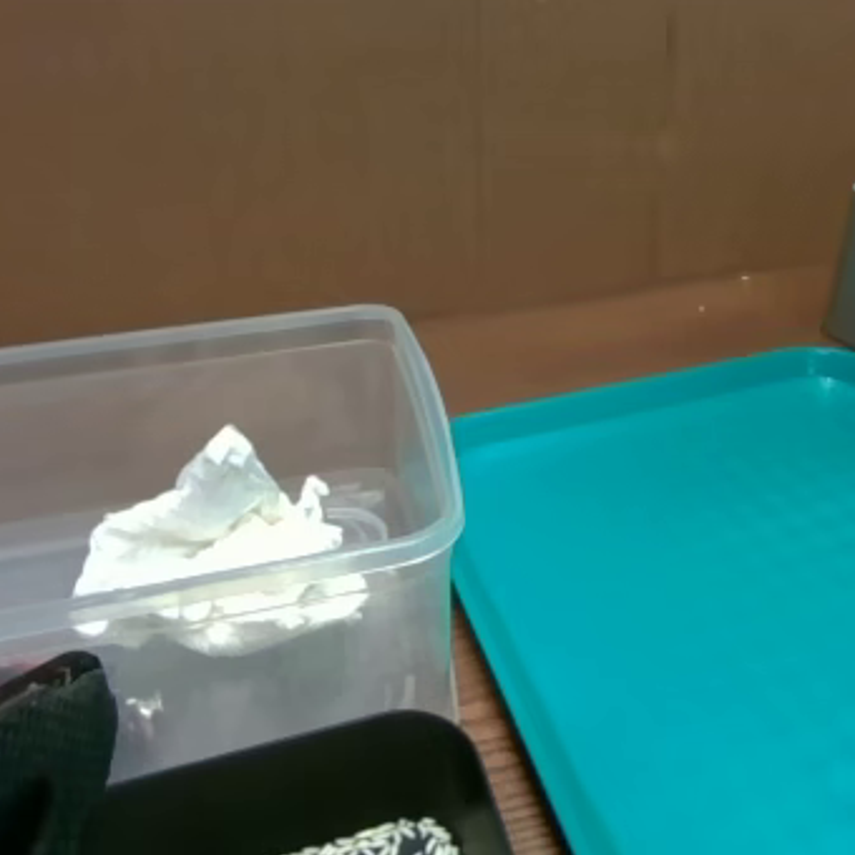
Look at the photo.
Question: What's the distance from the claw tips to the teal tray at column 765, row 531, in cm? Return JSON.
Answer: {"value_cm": 31.3}

